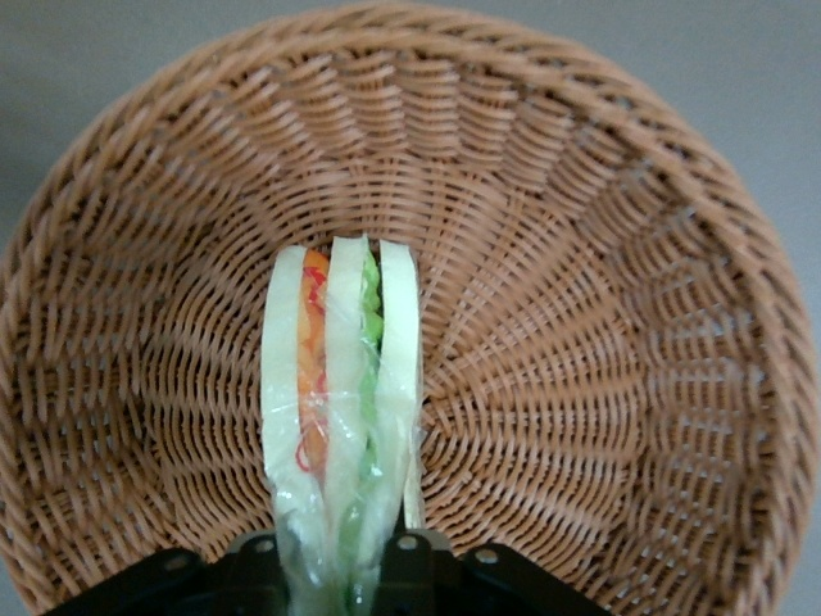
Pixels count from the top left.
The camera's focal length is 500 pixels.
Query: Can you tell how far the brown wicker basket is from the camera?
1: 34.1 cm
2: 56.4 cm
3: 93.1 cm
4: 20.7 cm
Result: 4: 20.7 cm
